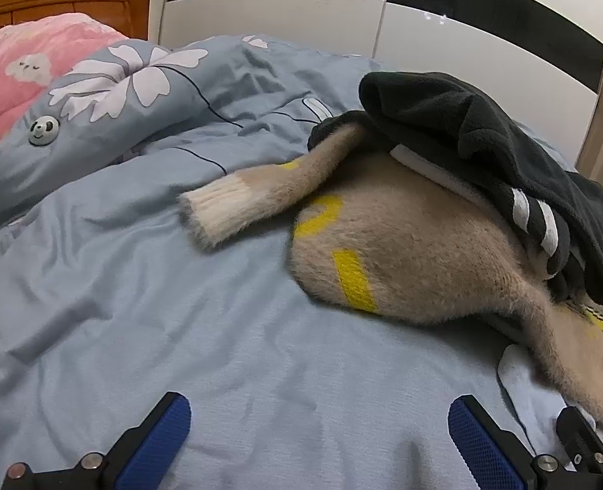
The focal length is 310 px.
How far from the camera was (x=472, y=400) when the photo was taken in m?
0.090

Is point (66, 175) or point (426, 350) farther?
point (66, 175)

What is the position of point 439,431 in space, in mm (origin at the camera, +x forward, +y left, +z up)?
(124, -70, -91)

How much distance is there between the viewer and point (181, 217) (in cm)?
23.5

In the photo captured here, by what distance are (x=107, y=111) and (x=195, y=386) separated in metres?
0.272

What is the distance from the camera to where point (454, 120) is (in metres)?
0.157

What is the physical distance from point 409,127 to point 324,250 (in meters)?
0.099

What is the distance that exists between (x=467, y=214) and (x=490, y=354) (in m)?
0.092

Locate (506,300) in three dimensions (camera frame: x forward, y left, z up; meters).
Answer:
(0.143, -0.112, -0.026)

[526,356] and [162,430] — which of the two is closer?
[162,430]

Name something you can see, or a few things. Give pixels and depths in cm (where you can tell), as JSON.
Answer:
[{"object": "wooden headboard", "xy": [58, 2]}, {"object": "pink blanket", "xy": [7, 78]}, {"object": "flowered blue duvet", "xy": [134, 93], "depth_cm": 26.7}, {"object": "blue bed sheet", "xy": [159, 332], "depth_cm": 15.3}]

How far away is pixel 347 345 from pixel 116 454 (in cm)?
13.2

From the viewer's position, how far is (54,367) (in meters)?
0.118

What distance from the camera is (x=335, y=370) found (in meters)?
0.152

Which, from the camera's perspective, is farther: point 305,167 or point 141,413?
point 305,167

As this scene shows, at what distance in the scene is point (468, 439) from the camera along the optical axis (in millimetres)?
80

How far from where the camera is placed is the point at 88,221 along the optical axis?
0.617 feet

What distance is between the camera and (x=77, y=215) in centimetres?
18.3
